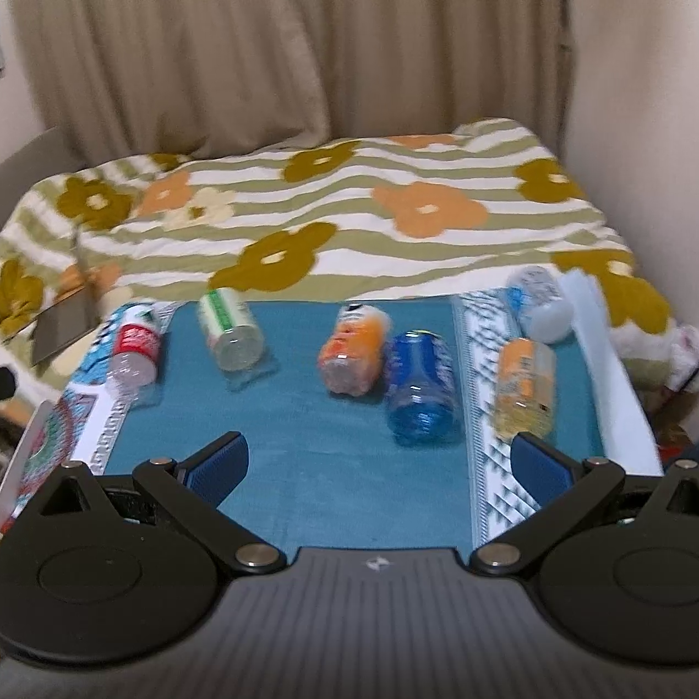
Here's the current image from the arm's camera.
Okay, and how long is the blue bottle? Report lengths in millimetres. 106
